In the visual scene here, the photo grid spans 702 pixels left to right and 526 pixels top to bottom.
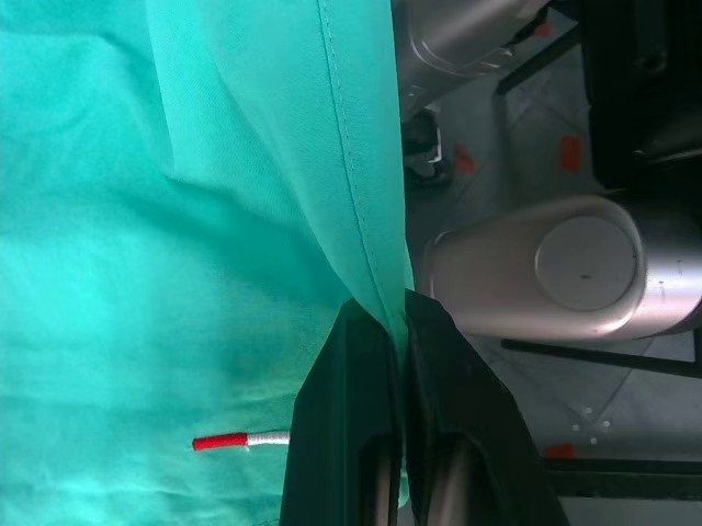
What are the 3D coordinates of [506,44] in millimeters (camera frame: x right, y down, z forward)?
(135, -194, 372)

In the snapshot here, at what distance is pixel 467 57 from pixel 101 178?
0.35 m

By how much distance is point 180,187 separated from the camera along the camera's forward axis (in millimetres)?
118

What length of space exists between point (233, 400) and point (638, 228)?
22.6 cm

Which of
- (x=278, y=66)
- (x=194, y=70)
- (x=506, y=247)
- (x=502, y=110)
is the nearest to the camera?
(x=278, y=66)

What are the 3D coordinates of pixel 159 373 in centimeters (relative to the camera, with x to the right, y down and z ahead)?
(-5.2, 2.9, 11.7)

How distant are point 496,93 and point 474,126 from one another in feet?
0.27

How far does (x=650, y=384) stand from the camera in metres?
0.83

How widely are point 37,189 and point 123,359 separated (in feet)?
0.19

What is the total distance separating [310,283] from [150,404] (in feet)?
0.19

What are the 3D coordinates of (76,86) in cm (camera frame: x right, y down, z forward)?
(-8.3, -5.4, 12.7)

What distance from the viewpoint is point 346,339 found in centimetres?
7.3

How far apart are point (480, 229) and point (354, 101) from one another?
0.27 meters

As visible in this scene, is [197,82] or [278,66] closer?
[278,66]

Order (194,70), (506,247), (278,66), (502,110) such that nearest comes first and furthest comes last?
(278,66)
(194,70)
(506,247)
(502,110)

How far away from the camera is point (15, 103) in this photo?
129 mm

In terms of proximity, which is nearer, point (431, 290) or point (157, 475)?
point (157, 475)

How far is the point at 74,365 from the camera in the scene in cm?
12.2

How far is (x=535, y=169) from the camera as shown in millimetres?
862

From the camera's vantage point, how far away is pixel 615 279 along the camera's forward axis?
23.5 centimetres

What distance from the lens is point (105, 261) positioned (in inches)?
4.63

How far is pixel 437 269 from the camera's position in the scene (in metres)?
0.34

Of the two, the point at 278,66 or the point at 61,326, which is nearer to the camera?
the point at 278,66
